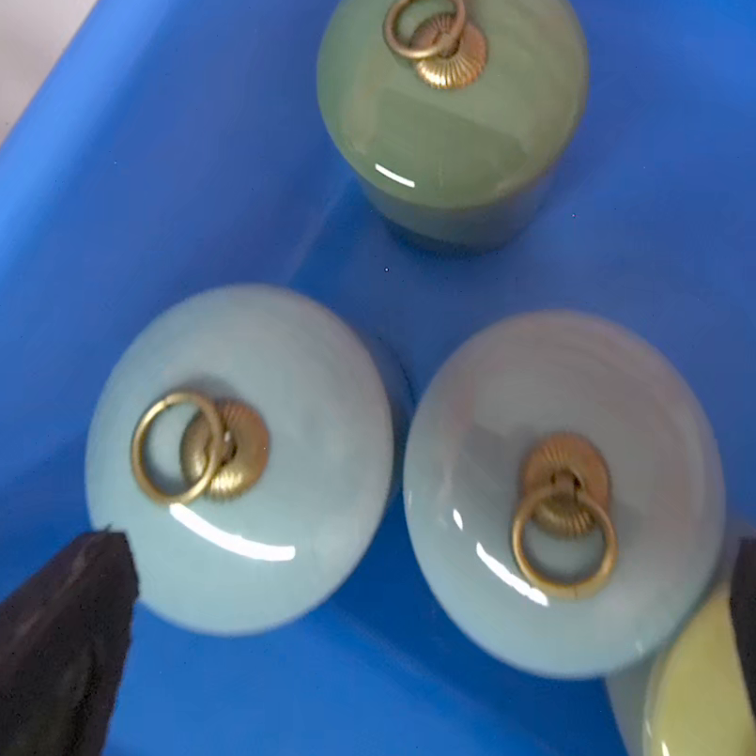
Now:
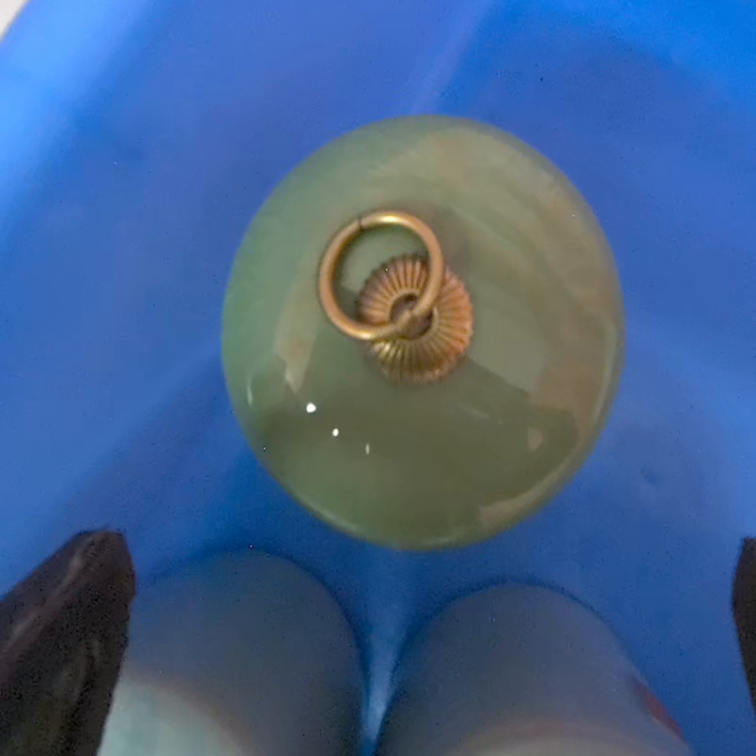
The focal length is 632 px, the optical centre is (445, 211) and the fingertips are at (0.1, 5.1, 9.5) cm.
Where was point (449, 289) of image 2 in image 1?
[470, 32]
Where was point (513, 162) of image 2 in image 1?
out of view
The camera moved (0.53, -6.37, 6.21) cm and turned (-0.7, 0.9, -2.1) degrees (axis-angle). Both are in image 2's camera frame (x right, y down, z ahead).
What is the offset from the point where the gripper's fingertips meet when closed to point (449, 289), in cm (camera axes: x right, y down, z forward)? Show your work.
Match in image 1: (470, 32)
Lens distortion: small, but non-square pixels can throw off triangulation
Depth ≈ 12.0 cm
Right of the camera = (x − centre x) × depth / focal length = (449 − 445) × 12.0 / 632 = 0.1 cm
Down from the camera = (y − centre y) × depth / focal length = (289 − 211) × 12.0 / 632 = 1.5 cm
From the fingertips = (right, down, depth) − fingertips = (0.1, 1.5, 12.0) − (0.1, 5.1, 9.5) = (0.0, -3.6, 2.5) cm
Is that point where the fingertips would close? no
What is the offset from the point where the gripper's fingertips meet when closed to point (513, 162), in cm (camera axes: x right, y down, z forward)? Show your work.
Match in image 1: out of view, so can't triangulate
Depth ≈ 13.1 cm
Right of the camera = (x − centre x) × depth / focal length = (513 − 445) × 13.1 / 632 = 1.4 cm
Down from the camera = (y − centre y) × depth / focal length = (162 − 211) × 13.1 / 632 = -1.0 cm
From the fingertips = (right, down, depth) − fingertips = (1.4, -1.0, 13.1) − (0.1, 5.1, 9.5) = (1.3, -6.1, 3.6) cm
Is that point where the fingertips would close? no
